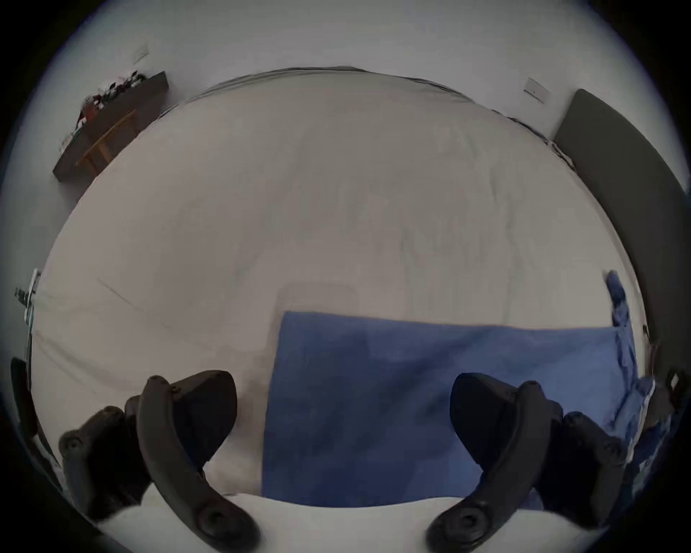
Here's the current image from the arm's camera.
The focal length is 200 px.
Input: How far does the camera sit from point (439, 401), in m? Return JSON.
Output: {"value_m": 0.105}
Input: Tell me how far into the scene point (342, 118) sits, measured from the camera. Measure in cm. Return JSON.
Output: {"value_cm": 28.5}
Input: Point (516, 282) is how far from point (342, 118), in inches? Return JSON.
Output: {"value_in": 13.9}
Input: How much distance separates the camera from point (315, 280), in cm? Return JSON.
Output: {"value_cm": 14.3}
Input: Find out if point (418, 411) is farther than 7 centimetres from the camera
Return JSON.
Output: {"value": true}
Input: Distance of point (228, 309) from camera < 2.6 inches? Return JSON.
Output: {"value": false}
